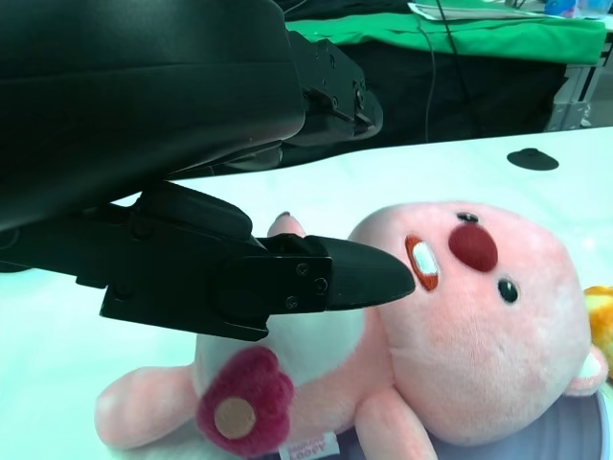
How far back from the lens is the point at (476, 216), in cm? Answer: That's 17.4 centimeters.
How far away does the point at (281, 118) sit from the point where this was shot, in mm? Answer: The depth is 83 millimeters.
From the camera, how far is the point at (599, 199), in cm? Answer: The depth is 40.0 centimeters.
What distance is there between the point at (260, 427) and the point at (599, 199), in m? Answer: Roughly 0.429 meters.
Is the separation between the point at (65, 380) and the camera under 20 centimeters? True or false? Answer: False.
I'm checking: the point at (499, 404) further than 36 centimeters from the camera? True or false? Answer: False.
